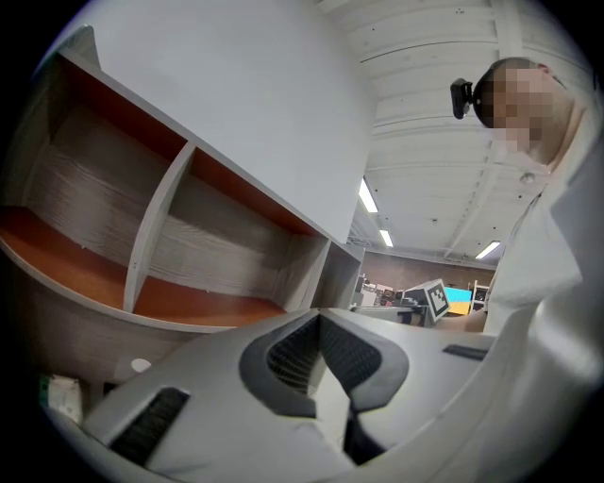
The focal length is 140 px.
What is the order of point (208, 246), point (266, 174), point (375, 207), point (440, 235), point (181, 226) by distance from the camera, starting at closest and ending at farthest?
point (181, 226)
point (208, 246)
point (266, 174)
point (375, 207)
point (440, 235)

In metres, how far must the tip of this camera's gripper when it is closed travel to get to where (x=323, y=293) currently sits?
0.467

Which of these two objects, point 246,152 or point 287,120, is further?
point 287,120

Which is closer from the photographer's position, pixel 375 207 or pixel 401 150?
pixel 401 150

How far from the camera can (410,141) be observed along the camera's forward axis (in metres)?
1.264

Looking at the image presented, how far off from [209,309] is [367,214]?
3.441 metres

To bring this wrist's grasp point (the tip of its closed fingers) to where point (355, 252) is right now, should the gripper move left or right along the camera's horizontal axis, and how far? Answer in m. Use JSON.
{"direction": "right", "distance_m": 0.176}

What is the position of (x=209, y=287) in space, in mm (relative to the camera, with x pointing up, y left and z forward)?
(-105, 213, 259)

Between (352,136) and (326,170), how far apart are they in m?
0.353

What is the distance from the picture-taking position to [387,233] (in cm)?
321.4

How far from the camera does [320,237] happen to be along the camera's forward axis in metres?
0.342

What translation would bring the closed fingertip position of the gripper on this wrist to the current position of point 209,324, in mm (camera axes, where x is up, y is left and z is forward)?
(-71, 151, 53)

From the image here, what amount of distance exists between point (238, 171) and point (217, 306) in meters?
0.235

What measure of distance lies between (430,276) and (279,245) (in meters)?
5.265

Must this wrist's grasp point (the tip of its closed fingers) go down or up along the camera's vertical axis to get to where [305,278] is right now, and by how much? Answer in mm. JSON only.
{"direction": "down", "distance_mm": 44}

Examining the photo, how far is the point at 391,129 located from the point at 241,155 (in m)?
1.793

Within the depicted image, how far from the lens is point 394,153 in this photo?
59.98 inches

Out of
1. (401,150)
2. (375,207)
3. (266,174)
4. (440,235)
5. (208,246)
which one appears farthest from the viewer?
(440,235)

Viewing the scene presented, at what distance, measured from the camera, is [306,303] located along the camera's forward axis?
0.305m

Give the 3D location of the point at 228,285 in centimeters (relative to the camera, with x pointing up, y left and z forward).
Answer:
(-11.0, 18.5, 29.5)

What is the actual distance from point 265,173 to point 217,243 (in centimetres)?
21.3

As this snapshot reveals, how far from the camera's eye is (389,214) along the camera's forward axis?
9.519 feet

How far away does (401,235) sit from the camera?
3.505 m

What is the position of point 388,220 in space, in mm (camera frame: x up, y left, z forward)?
(425, -1889, 3116)

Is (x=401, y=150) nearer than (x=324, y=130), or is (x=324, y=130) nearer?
(x=324, y=130)

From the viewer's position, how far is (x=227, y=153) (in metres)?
0.263

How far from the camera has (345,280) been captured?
53.2 cm
